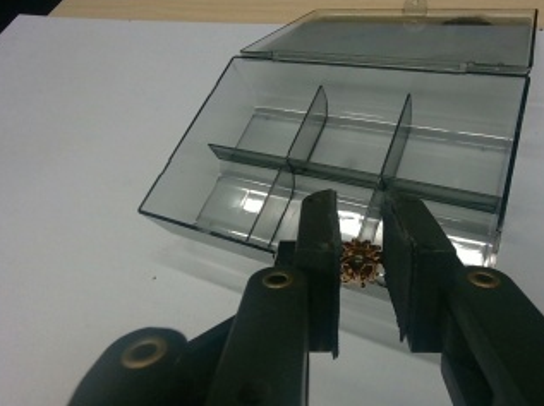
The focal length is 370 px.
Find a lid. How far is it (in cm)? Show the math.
Pixel: (440, 40)
Opposite edges: (258, 41), (532, 41)
Span in the image = 532 - 258 = 274 px
True span: about 18.9 cm
Depth = focal length * true span / span in the image = 370 * 18.9 / 274 = 25.5 cm
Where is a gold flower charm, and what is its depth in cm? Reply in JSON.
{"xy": [361, 254], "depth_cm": 10.6}
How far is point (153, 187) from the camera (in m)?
0.211
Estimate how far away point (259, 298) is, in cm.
6.7
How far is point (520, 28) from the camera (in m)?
0.254
